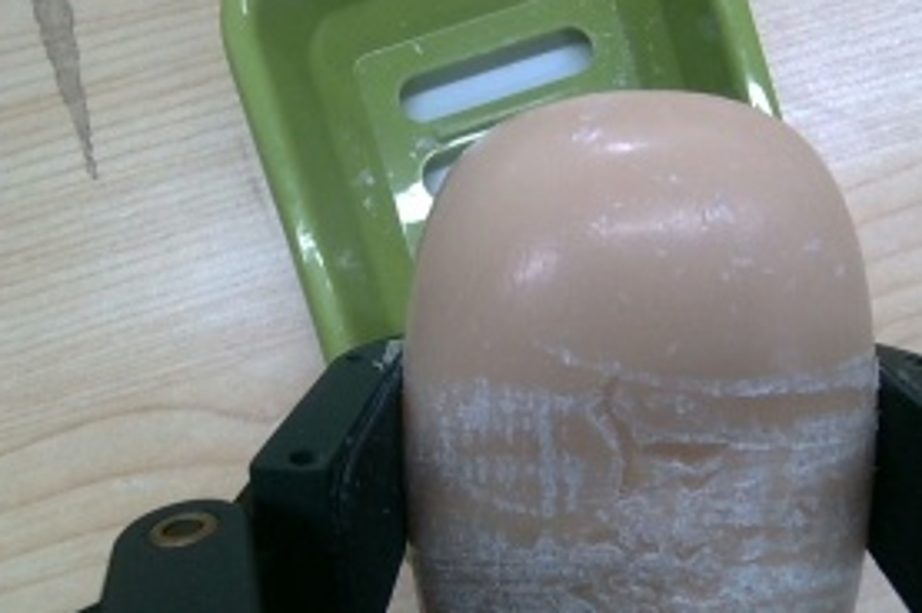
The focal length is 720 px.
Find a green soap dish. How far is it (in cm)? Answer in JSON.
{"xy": [387, 68], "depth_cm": 15.8}
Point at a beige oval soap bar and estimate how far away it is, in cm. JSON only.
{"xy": [640, 351], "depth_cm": 7.2}
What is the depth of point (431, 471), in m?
0.083
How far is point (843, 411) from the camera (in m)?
0.080
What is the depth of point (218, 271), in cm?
16.7
